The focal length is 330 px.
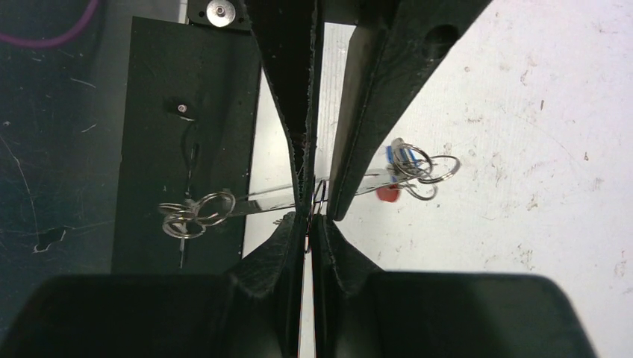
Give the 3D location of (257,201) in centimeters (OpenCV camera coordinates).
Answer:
(-6.2, 2.5, 35.6)

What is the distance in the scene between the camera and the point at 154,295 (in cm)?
3.3

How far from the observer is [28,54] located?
31.7 centimetres

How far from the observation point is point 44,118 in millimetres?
322

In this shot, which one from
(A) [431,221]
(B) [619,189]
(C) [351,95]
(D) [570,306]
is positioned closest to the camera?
(D) [570,306]

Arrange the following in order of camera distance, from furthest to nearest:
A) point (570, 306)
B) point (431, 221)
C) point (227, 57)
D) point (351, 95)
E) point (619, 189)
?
1. point (619, 189)
2. point (431, 221)
3. point (227, 57)
4. point (351, 95)
5. point (570, 306)

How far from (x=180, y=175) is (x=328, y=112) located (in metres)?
0.173

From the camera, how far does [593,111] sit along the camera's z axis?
41.2 centimetres

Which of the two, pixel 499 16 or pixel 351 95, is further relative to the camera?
pixel 499 16

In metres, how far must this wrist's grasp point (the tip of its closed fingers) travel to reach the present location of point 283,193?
0.213

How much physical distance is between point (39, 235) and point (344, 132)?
37.3 cm

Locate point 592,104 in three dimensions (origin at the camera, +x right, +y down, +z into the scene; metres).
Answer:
(0.358, -0.095, 0.412)

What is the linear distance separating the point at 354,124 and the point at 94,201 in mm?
339

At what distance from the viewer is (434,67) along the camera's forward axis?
80 millimetres

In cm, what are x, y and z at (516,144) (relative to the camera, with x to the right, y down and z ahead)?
(25.0, -4.2, 39.8)

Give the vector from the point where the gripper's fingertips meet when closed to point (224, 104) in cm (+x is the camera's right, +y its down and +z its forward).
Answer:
(-9.2, -9.7, 19.4)

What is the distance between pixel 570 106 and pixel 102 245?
575 millimetres

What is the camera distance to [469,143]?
389 millimetres

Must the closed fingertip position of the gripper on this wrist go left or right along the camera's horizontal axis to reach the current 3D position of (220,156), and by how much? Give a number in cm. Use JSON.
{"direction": "left", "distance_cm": 9.7}

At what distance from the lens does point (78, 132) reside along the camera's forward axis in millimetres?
326

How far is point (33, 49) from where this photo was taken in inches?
12.49

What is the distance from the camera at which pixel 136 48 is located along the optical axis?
1.076 ft

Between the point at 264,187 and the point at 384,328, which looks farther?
the point at 264,187

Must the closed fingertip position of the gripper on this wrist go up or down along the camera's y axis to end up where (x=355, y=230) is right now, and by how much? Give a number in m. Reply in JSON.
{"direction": "down", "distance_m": 0.041}

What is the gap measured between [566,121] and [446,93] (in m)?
0.170

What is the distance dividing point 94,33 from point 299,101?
34.3 cm

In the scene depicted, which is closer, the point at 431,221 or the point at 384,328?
the point at 384,328
